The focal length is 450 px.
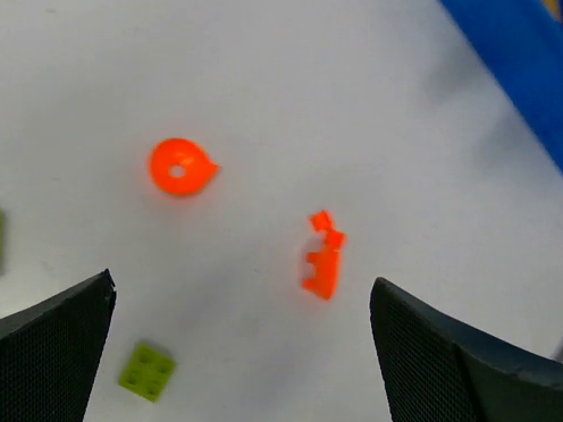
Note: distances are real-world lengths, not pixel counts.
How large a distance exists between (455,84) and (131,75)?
1.156 ft

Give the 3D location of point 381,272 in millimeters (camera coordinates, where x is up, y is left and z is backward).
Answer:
(-58, -94, -421)

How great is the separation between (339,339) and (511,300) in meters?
0.211

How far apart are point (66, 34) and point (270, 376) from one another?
12.76 inches

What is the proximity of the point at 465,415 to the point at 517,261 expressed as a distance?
466mm

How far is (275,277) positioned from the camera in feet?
1.241

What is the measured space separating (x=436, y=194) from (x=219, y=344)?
0.886 feet

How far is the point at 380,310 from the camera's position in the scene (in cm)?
13.7

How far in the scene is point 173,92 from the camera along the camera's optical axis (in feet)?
1.245

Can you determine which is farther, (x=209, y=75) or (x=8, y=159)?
(x=209, y=75)

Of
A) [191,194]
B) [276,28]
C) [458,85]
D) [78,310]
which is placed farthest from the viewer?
[458,85]

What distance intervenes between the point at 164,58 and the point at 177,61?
0.47 inches

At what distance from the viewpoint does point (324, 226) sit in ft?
1.322

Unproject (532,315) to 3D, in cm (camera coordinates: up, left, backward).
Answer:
(-11.3, -26.9, -48.3)

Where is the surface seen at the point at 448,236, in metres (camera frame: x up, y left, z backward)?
(-0.026, -0.170, -0.462)

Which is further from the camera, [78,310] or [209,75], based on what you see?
[209,75]

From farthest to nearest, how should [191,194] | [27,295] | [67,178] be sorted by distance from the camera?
[191,194] → [67,178] → [27,295]

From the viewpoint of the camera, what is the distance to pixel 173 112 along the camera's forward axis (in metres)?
0.376

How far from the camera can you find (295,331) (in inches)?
14.75

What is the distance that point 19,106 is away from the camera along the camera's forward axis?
1.080 feet

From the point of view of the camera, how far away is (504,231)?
0.493m

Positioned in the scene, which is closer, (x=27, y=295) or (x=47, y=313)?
(x=47, y=313)

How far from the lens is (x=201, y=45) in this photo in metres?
0.400
